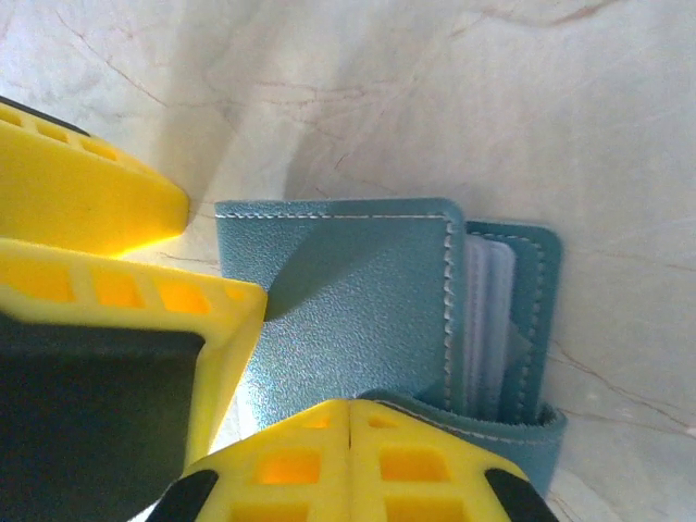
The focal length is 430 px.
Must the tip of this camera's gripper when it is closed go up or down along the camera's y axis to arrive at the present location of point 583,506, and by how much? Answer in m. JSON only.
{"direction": "down", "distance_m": 0.023}

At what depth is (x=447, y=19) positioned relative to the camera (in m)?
0.089

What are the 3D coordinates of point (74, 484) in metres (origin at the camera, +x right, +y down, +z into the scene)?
(-0.041, 0.034, 0.065)

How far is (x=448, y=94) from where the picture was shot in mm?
92

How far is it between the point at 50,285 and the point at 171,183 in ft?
0.251

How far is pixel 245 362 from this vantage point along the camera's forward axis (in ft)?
0.315

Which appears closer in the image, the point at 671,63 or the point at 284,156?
the point at 671,63

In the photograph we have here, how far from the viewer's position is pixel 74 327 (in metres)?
0.058

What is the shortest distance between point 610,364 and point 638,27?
6.5cm

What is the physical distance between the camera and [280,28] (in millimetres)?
108

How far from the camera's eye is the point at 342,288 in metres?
0.096

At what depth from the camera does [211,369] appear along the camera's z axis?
72 mm

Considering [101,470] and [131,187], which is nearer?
[101,470]

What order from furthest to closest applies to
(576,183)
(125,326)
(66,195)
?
(66,195) > (576,183) > (125,326)

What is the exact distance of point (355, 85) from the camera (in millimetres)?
102

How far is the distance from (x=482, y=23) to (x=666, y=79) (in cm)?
3.5

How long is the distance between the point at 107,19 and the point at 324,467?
0.149 m

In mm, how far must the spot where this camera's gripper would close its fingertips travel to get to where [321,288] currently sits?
30

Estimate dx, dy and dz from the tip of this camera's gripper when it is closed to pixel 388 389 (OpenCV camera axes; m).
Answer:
(0.009, -0.006, 0.003)

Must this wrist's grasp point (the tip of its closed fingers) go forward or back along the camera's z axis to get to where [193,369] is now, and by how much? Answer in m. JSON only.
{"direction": "back", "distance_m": 0.024}

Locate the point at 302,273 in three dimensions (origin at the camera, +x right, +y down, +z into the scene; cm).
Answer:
(-0.9, 0.3, 10.0)

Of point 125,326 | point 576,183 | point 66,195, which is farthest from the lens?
point 66,195

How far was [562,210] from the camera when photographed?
87 millimetres

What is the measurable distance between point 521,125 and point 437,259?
33 millimetres

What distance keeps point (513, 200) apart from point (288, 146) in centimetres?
5.9

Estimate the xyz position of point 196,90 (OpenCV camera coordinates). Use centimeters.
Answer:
(-4.3, -5.1, 12.5)

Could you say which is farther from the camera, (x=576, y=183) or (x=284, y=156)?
(x=284, y=156)
